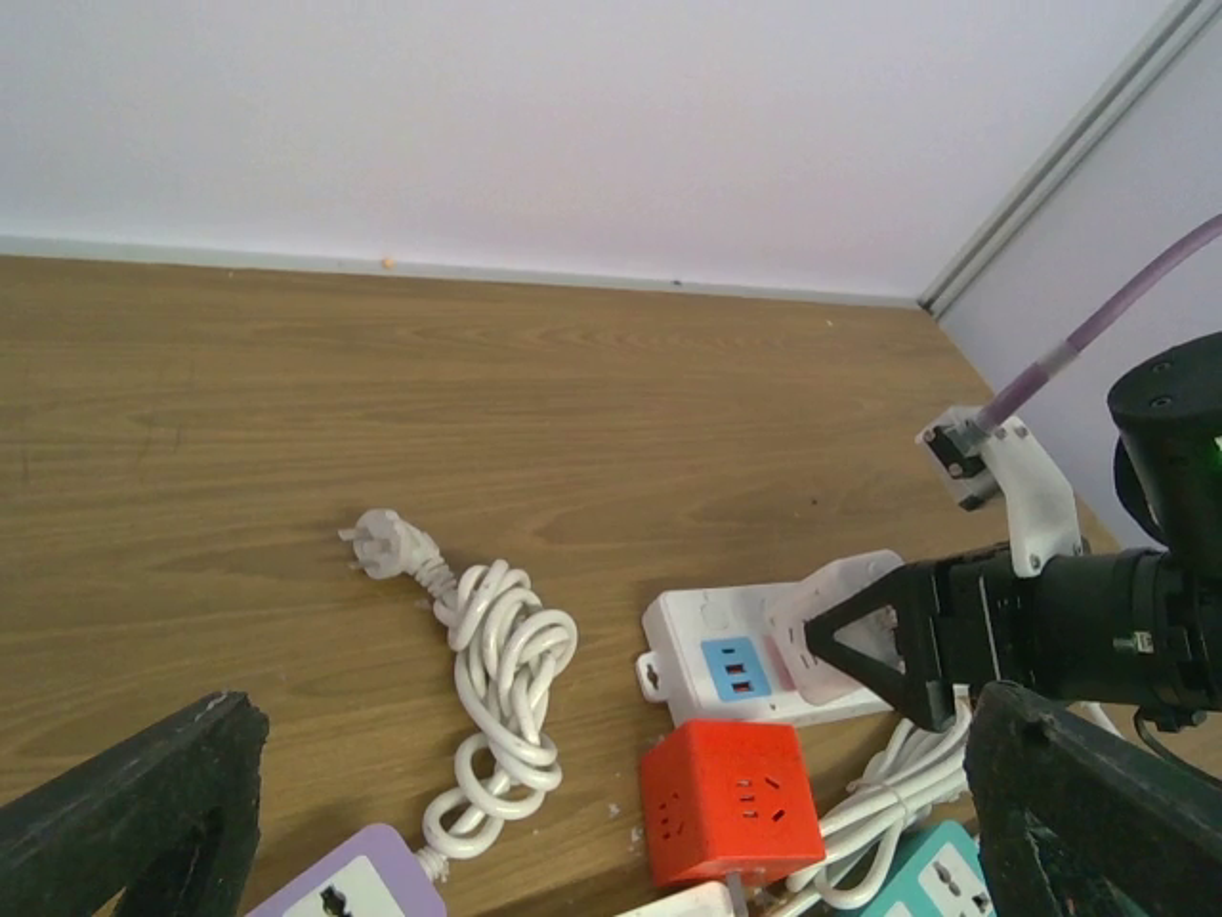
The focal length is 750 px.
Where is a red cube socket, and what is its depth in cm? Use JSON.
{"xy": [728, 801], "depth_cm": 31.7}
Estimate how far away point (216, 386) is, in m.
0.419
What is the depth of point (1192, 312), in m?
0.679
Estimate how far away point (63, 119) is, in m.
0.407
